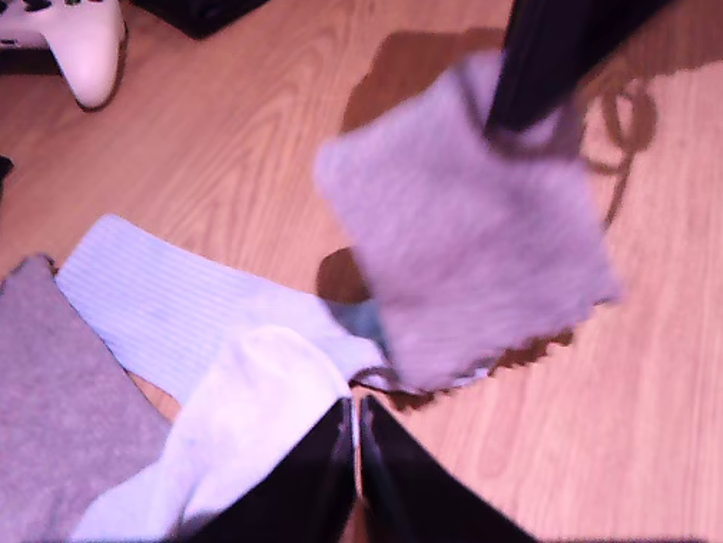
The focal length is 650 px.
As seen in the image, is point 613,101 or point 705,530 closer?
point 705,530

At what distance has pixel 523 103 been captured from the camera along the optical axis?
205mm

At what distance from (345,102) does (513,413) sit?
0.232m

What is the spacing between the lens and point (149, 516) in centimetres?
24.9

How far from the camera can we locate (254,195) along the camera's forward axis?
377 millimetres

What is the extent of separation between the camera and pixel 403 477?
0.314 feet

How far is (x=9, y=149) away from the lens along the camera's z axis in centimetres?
43.0

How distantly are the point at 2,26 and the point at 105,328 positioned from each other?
258 mm

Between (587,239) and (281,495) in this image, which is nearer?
(281,495)

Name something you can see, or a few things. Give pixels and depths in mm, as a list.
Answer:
- game controller (60, 25): 433 mm
- mate sock (23, 383): 314 mm
- pale-blue sock (181, 298): 324 mm
- white sock (254, 404): 256 mm

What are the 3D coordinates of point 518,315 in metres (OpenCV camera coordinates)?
(0.058, 0.016, 0.241)

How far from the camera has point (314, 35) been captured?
468 mm

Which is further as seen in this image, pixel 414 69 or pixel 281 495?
pixel 414 69

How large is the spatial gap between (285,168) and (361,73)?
0.096m

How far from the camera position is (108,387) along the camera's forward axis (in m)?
0.307

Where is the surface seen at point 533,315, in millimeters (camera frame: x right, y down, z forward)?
(63, 16, 241)

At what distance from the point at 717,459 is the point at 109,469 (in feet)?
0.825

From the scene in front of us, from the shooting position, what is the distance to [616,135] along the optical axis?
0.372 metres
